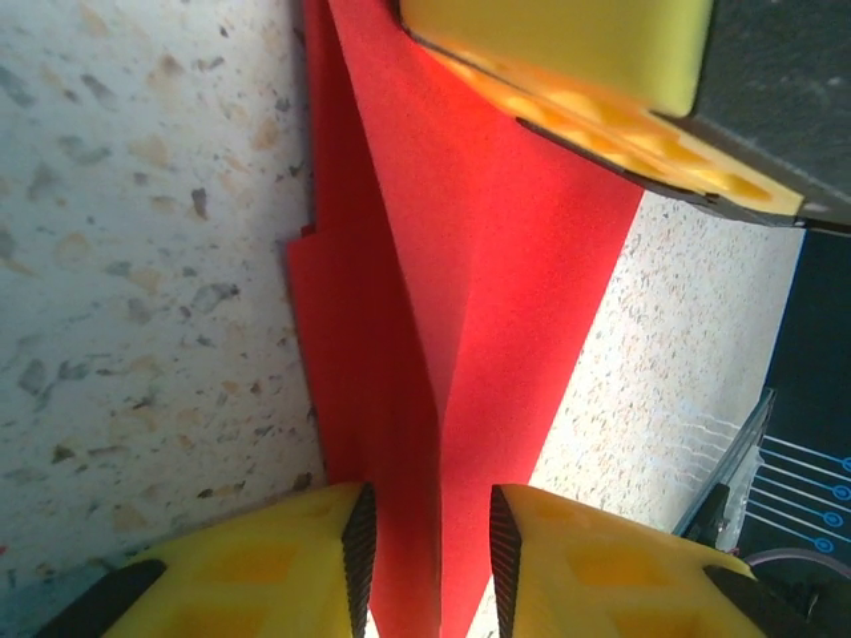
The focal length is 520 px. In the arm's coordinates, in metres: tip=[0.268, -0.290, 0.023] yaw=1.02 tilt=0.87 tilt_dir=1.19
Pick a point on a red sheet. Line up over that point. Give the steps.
Red sheet: at (418, 346)
Where the gripper would land: (420, 501)
Error right in the picture: about 0.003 m
Error up in the picture: about 0.029 m
Picture right, in the arm's axes = (cos(yaw), sin(yaw)) = (cos(1.02), sin(1.02)) = (0.523, 0.852)
Picture up, in the arm's axes = (-sin(yaw), cos(yaw)) = (-0.852, 0.523)
Move = error right * picture right + error up * picture up = 0.003 * (0.523, 0.852) + 0.029 * (-0.852, 0.523) = (-0.023, 0.018) m
Goal = tip + move = (0.268, -0.290) + (-0.023, 0.018) = (0.245, -0.272) m
Length of the move = sqrt((-0.023)^2 + 0.018^2) = 0.029 m
Lined up already (within 0.02 m)? 0.029 >= 0.02, so no
